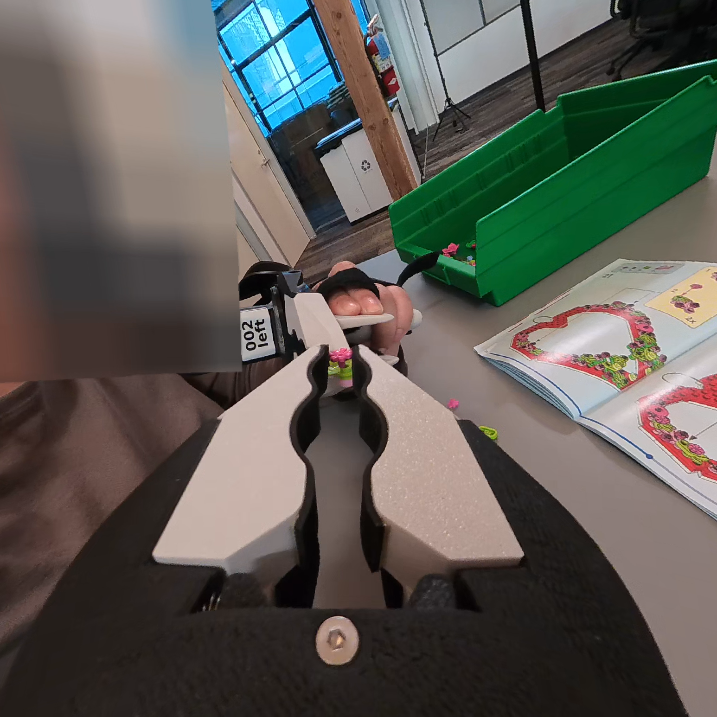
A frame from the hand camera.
Which is nearer to the camera, would you say: the open instruction booklet near [648, 384] or the green plastic bin near [571, 187]? Answer in JSON.

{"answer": "open instruction booklet"}

Which is nearer to the camera, would you say: the spot at [609, 481] or the spot at [318, 240]? Answer in JSON.

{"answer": "spot at [609, 481]"}

Which is nearer to the camera, would you say: the spot at [320, 233] or the spot at [69, 573]? Answer in JSON.

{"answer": "spot at [69, 573]"}

